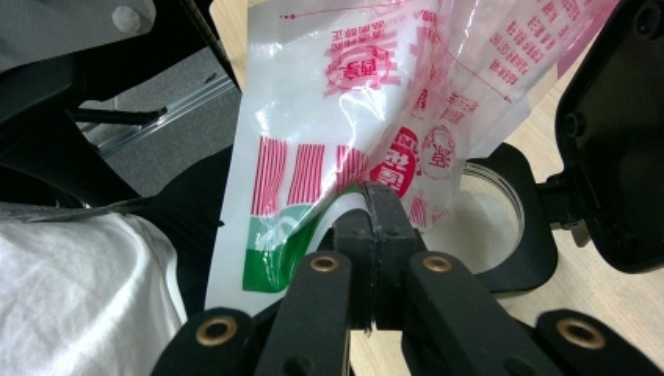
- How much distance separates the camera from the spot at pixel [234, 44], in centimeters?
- Around 40.3 centimeters.
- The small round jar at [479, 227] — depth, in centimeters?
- 15.2 centimeters.
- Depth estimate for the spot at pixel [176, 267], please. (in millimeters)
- It's about 351 millimeters away.
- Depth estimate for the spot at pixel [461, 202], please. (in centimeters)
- 16.0 centimeters from the camera.
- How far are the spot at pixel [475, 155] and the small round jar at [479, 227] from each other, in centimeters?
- The distance is about 3.2 centimeters.
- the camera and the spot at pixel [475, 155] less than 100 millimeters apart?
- nope
